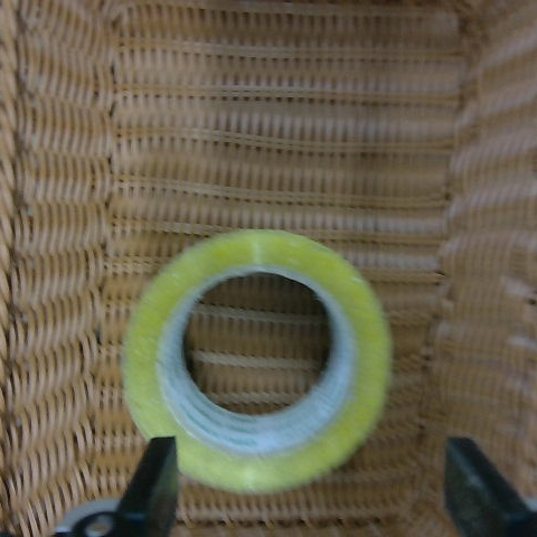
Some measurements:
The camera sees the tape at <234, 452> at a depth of 0.234m.
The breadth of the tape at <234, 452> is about 0.121m.
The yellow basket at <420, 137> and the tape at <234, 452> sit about 0.189m from each other.
